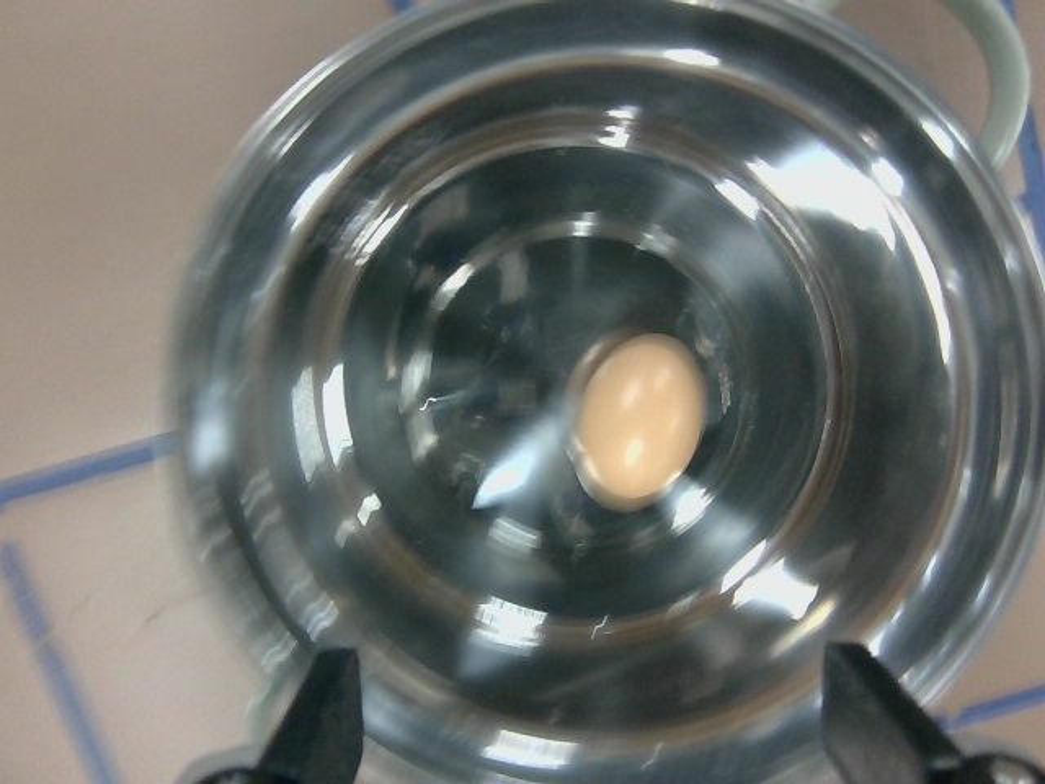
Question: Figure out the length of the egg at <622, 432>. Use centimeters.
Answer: about 7.5 centimetres

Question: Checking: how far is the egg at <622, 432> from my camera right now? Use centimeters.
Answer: about 29.3 centimetres

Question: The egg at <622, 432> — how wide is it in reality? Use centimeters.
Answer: about 5.1 centimetres

